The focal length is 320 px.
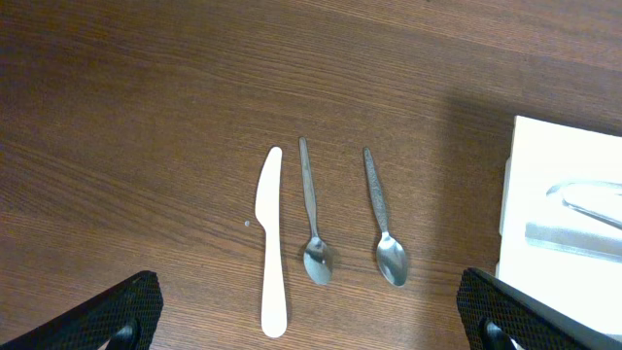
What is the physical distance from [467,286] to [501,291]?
15mm

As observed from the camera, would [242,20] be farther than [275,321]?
Yes

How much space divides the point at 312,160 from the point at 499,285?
24.5 cm

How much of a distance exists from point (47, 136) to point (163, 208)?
0.456 ft

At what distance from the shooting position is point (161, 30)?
33.5cm

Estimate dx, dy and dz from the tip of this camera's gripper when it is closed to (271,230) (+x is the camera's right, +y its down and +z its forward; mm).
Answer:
(-37, 18, 204)

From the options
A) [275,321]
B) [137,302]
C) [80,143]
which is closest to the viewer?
[137,302]

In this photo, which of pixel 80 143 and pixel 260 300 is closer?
pixel 260 300

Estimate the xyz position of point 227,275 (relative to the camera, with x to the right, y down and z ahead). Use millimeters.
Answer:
(-78, 92, 291)

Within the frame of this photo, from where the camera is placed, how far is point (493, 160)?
0.32 meters

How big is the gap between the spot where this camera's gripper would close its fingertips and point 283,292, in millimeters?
210

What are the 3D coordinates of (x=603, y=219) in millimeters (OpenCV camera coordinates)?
(288, 43, 309)

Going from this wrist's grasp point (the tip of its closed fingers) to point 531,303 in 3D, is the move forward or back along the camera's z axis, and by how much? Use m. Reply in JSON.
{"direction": "back", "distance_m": 0.025}

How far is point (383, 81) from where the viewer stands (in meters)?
0.34

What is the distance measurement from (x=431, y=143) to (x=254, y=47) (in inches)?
8.37

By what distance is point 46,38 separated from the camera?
327 millimetres

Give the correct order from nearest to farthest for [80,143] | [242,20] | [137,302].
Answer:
[137,302], [80,143], [242,20]

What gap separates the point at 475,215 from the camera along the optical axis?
0.31 metres

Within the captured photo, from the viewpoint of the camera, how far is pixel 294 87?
12.95 inches

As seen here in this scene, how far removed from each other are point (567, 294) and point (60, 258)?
0.48 metres

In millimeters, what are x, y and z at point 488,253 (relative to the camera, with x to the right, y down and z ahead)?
(172, 75, 305)

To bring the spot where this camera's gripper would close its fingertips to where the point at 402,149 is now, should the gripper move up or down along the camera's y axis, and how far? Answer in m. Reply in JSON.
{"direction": "up", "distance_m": 0.061}

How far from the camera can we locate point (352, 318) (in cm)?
28.9

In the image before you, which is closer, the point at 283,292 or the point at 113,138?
the point at 283,292

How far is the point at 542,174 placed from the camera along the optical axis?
309mm

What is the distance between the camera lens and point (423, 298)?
295 mm

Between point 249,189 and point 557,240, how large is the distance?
306 millimetres
